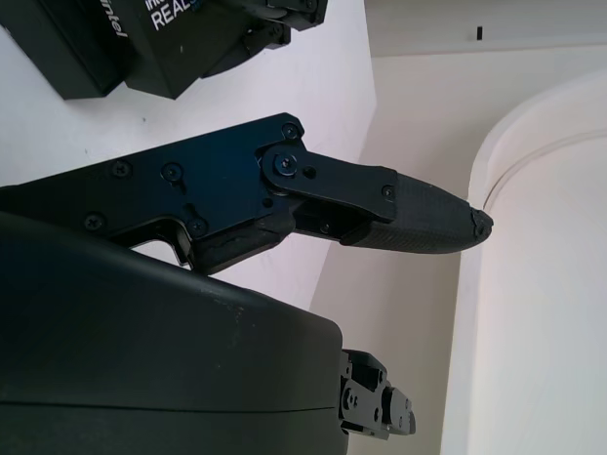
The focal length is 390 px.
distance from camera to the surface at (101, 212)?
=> Approximately 7.1 centimeters.
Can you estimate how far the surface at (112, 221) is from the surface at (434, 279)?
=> Approximately 80.6 centimeters.
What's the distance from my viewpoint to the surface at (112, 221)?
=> Approximately 7.1 centimeters.
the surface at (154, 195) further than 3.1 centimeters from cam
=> Yes.
